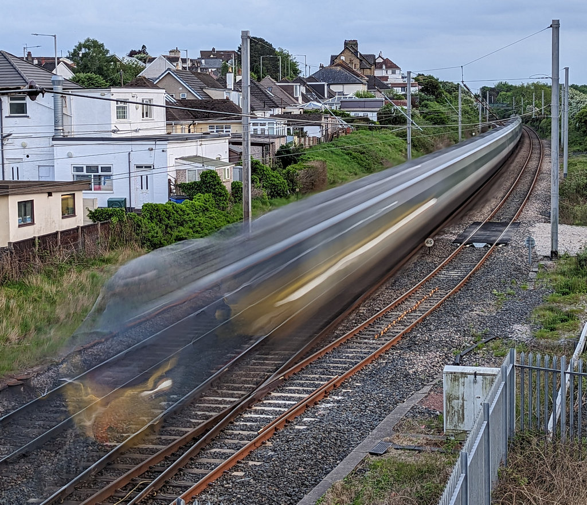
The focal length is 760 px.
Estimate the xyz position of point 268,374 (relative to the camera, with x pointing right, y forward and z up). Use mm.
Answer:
(-396, 12008, -1933)

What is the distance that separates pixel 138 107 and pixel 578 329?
2931cm

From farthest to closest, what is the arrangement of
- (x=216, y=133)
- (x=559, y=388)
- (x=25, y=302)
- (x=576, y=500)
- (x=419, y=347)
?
1. (x=216, y=133)
2. (x=25, y=302)
3. (x=419, y=347)
4. (x=559, y=388)
5. (x=576, y=500)

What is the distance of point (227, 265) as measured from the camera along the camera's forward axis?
39.6ft

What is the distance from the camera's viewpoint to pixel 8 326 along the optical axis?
1448 cm

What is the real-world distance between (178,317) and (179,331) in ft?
0.82

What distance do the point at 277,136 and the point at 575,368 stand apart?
36.7 meters

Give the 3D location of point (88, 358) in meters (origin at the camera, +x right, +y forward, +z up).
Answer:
(-2.87, 10.60, -1.48)

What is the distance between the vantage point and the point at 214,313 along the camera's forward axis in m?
11.2

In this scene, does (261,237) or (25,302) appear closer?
(261,237)

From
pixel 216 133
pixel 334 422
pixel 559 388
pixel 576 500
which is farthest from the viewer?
pixel 216 133

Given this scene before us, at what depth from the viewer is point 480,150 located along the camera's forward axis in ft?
104

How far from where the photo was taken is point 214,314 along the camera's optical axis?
11.2 meters

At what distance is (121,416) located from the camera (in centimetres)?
993

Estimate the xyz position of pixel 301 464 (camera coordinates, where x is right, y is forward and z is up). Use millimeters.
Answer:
(96, 8719, -2441)

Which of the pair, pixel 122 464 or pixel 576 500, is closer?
pixel 576 500

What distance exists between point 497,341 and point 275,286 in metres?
4.13

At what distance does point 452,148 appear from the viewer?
32500mm

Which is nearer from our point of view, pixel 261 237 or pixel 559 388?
pixel 559 388

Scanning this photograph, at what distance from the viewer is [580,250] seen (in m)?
20.7

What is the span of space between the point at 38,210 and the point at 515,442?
17.3 metres

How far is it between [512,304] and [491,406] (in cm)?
1004

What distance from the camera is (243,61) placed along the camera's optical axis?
21078 millimetres
